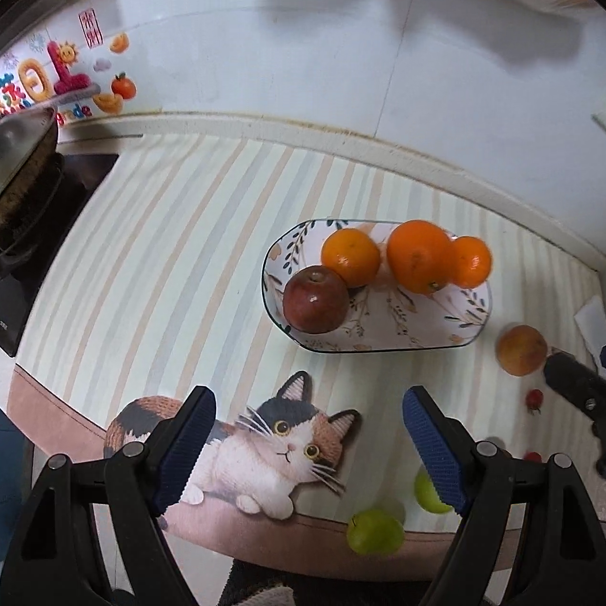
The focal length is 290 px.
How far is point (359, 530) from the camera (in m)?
0.215
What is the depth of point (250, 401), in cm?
29.1
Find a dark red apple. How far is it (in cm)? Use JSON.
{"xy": [314, 303], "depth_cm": 25.9}
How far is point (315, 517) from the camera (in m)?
0.251
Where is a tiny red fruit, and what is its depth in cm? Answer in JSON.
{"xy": [534, 398], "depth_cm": 28.4}
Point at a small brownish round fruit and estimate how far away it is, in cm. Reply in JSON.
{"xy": [521, 348], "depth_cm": 27.3}
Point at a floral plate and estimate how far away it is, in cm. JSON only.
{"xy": [386, 316], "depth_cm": 32.1}
